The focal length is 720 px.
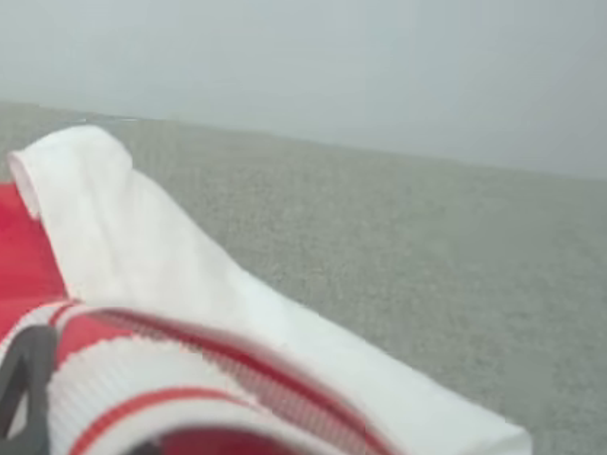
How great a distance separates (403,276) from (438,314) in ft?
0.058

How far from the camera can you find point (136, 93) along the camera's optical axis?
18.02 inches

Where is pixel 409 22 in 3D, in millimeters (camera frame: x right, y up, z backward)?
(55, 114, -451)

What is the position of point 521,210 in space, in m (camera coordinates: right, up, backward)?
(0.077, 0.005, -0.296)

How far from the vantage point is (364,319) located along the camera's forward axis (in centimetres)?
21.2

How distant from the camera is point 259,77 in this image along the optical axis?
460mm

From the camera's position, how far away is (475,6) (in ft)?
1.474

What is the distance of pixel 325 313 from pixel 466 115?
0.300m

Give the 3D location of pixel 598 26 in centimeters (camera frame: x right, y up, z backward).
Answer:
(15.3, 10.6, -46.1)

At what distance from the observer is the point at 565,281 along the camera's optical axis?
0.255 meters

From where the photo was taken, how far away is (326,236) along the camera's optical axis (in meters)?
0.246

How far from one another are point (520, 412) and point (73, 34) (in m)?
0.349

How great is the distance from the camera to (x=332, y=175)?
289 millimetres

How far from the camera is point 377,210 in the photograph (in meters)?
0.269

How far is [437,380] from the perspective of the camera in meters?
0.198
